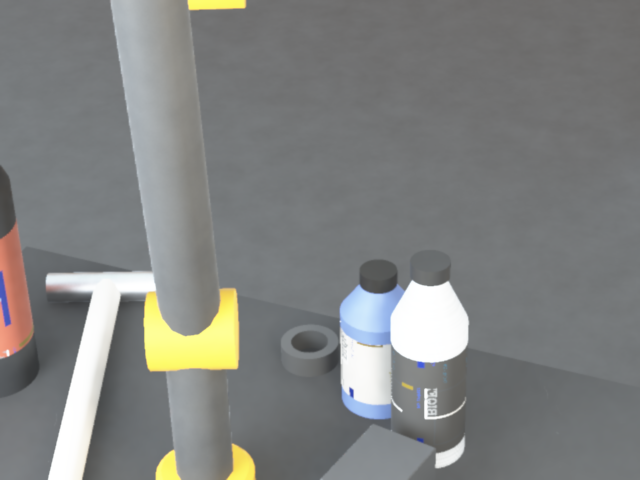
which is deeper the surface at (183, 243) or the bottle near (430, 359)
Answer:
The bottle near (430, 359)
Give me the range from the camera to the surface at (341, 281).
Answer:
2.60 metres
Q: distance between the surface at (341, 281) and the surface at (560, 140)?
Answer:
0.65 metres
Find the distance between the surface at (284, 202) and the camera.
Answer:
2.83 metres
the depth at the hammer near (89, 354)?
Answer:
1.28 metres
